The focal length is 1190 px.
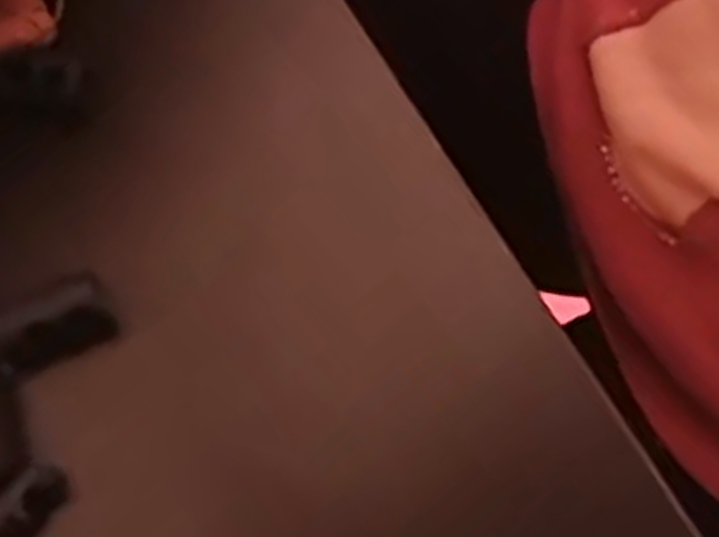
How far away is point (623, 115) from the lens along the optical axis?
1.047 feet

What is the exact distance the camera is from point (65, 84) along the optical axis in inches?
7.90

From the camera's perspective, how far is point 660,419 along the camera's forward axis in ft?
1.034

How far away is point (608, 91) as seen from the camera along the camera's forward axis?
0.327 metres

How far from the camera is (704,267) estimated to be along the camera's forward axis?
0.303m

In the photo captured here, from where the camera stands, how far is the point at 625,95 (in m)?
0.321

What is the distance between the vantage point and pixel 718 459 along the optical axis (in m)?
0.305

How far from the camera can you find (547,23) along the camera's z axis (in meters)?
0.379

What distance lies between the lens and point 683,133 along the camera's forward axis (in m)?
0.302
